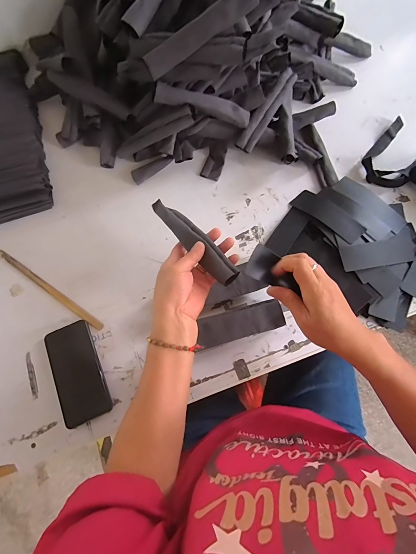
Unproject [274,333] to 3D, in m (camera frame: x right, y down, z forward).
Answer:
(0.120, 0.101, 0.518)

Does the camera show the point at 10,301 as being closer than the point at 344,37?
Yes

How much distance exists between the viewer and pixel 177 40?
0.444 meters

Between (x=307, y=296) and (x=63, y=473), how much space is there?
4.199 feet

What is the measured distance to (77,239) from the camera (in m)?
0.576

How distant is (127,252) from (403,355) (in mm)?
1275

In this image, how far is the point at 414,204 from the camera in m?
0.605

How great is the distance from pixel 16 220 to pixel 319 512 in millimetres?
665

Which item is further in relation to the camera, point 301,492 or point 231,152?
point 231,152

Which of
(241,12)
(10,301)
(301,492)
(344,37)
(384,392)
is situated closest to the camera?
(301,492)

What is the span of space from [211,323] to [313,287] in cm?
20.2

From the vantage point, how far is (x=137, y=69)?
0.498m

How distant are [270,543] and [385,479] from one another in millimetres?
122

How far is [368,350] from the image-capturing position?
34.1 centimetres

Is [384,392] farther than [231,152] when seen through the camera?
No

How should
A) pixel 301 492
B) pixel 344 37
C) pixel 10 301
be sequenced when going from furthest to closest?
pixel 344 37 > pixel 10 301 > pixel 301 492

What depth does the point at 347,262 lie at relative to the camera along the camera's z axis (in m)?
0.522

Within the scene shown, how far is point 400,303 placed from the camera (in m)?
0.530

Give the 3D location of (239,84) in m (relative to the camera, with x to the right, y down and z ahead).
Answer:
(0.061, -0.373, 0.563)

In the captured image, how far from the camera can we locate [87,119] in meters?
0.591

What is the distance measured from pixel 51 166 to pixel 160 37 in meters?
0.338

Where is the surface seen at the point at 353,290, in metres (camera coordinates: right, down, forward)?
(0.261, 0.024, 0.520)

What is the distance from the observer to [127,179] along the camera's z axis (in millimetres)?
611
